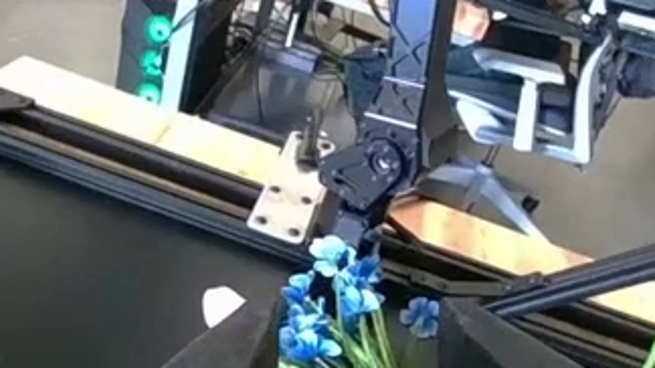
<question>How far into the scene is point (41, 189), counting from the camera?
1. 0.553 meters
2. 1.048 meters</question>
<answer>1</answer>
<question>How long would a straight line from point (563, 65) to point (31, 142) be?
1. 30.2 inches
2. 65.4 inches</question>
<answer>2</answer>
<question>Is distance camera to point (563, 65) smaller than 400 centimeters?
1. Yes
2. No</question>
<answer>1</answer>
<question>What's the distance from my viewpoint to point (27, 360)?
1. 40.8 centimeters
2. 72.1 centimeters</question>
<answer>1</answer>
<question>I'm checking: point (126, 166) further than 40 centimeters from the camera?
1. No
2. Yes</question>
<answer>2</answer>
